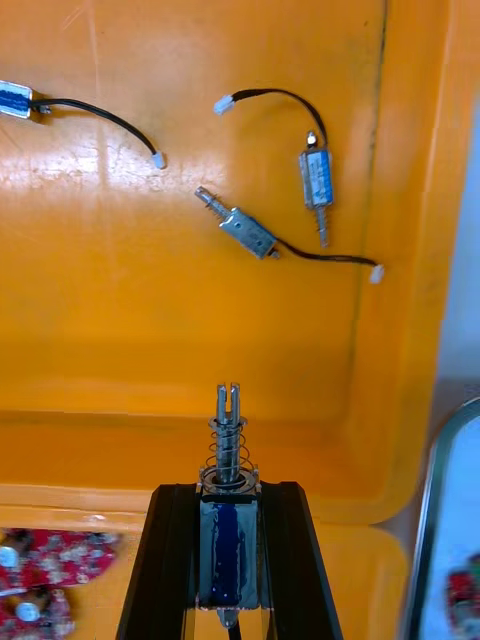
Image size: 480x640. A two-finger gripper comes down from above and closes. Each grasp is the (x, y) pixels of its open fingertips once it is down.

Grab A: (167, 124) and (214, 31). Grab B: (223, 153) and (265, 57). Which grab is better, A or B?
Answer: B

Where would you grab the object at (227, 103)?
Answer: [[233, 76], [263, 125]]

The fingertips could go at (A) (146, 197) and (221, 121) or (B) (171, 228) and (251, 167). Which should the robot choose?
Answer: B

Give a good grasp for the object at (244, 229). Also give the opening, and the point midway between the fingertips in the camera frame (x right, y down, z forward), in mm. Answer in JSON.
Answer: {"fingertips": [[215, 245], [254, 193]], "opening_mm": 37, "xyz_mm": [2, -52, 226]}

